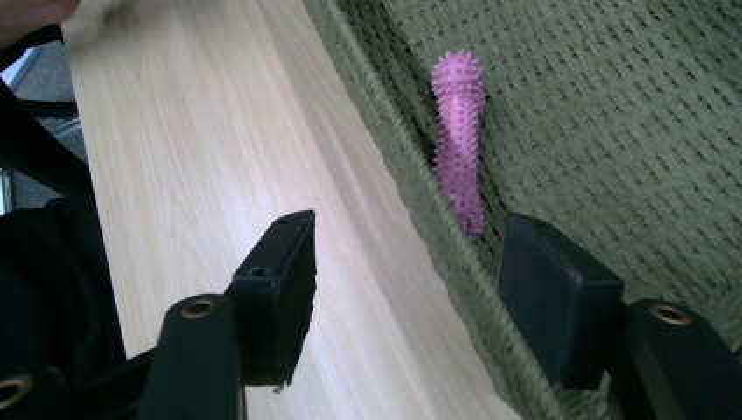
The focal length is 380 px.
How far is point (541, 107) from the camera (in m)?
0.276
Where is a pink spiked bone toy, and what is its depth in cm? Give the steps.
Pixel: (457, 70)
Endpoints: (436, 145), (476, 145)
Apparent span = 476 - 436 = 40 px
True span ≈ 2.4 cm
Depth = focal length × true span / apparent span = 380 × 2.4 / 40 = 22.8 cm
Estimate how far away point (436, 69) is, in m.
0.242
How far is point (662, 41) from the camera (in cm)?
27.4
